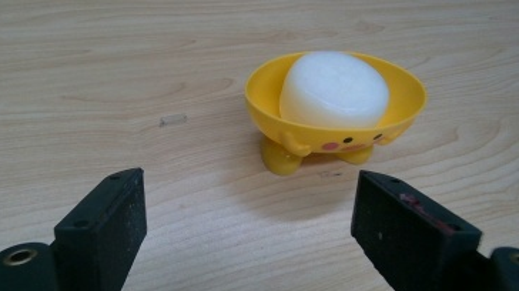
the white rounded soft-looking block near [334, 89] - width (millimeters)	65
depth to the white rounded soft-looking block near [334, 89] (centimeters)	18.4
